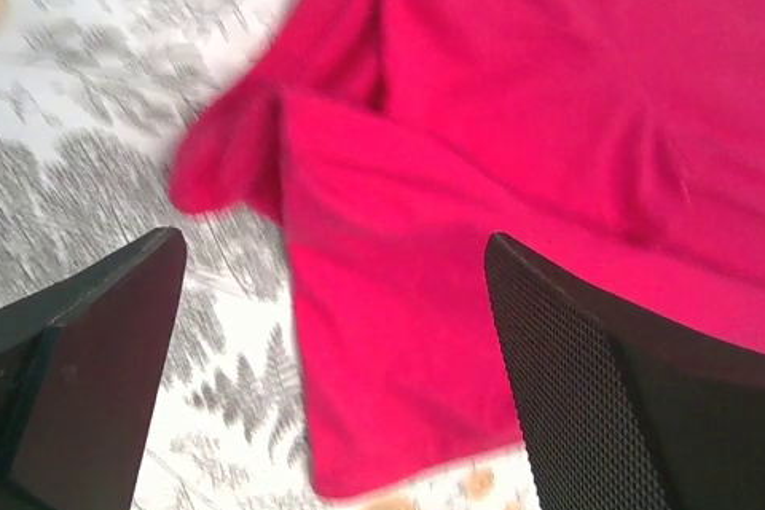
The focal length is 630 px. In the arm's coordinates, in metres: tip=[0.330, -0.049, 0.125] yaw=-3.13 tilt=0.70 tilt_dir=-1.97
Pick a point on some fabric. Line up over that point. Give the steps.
Fabric: pixel (533, 48)
Going straight down, the gripper lands at: (255, 160)
Offset right in the picture ≈ 0.123 m
Offset up in the picture ≈ 0.040 m
Picture right, in the arm's axes = (cos(yaw), sin(yaw)) = (cos(-3.13), sin(-3.13)) = (-1.000, -0.012)
Picture up, in the arm's axes = (-sin(yaw), cos(yaw)) = (0.012, -1.000)
Move = offset right · picture right + offset up · picture up = 0.123 · (-1.000, -0.012) + 0.040 · (0.012, -1.000) = (-0.123, -0.041) m
Target = tip + move = (0.330, -0.049) + (-0.123, -0.041) = (0.207, -0.090) m
Length of the move = √((-0.123)² + (-0.041)²) = 0.130 m
Already lined up (within 0.02 m)? 0.130 ≥ 0.02, so no
